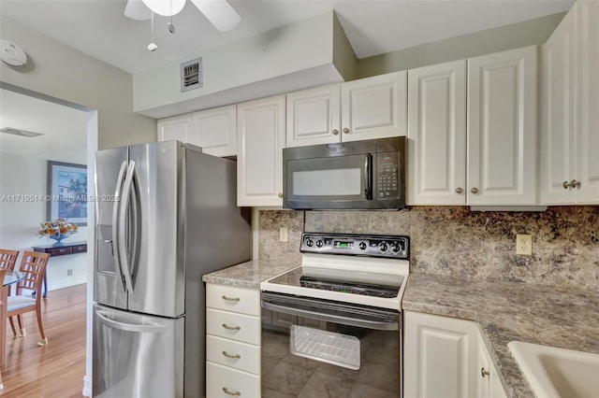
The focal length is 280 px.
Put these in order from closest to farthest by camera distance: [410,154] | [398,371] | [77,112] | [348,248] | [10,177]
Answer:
[398,371], [410,154], [348,248], [77,112], [10,177]

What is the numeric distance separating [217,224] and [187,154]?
516mm

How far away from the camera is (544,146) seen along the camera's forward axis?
1.37 meters

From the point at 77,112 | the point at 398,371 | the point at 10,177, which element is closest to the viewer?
the point at 398,371

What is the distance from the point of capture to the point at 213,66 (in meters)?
1.96

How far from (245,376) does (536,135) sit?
202 cm

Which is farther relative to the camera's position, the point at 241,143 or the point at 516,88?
the point at 241,143

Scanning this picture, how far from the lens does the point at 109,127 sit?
2146mm

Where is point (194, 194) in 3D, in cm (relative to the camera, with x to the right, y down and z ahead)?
(-65, -3, 174)

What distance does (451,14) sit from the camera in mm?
1603

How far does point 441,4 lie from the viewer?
1.53 m

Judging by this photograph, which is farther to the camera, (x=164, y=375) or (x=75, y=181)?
(x=75, y=181)

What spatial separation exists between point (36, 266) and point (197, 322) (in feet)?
9.17

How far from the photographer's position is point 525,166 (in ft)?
4.58

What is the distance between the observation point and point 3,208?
4496 millimetres

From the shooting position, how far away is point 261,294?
5.32 ft

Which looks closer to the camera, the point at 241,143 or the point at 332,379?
the point at 332,379

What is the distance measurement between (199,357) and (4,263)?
327 cm

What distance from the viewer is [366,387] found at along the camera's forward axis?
1.33 metres

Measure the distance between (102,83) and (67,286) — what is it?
15.5 ft

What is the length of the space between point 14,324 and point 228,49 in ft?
12.9

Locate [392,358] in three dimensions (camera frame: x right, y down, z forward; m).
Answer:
(0.42, 0.73, 1.28)

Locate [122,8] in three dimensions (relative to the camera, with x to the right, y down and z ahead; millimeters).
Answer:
(-1003, -1077, 1598)
